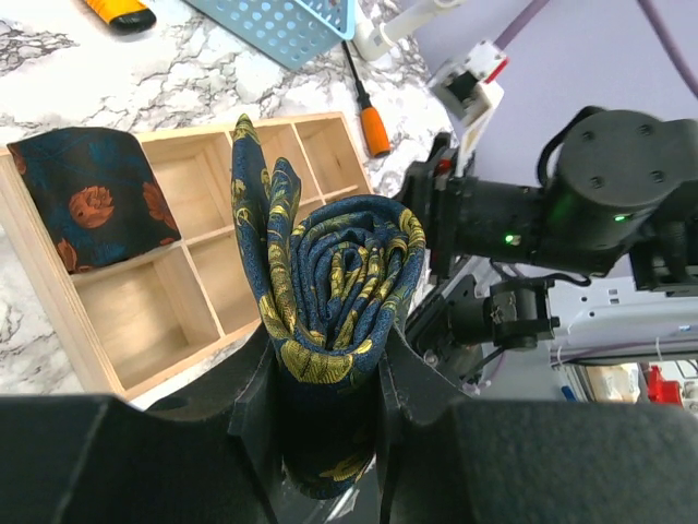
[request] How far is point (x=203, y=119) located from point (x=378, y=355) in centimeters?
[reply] approximately 35.8cm
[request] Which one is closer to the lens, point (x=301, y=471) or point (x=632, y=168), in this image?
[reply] point (x=301, y=471)
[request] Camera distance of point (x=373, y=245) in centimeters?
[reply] approximately 13.4cm
